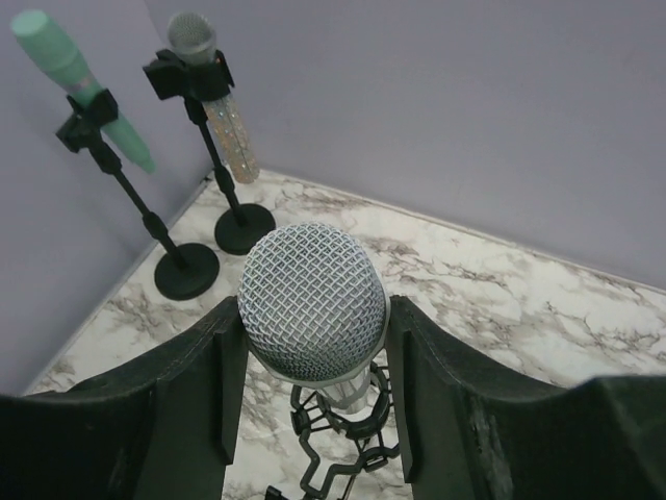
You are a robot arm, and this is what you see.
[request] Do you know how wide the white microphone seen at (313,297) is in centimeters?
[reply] Probably around 4.9 cm.
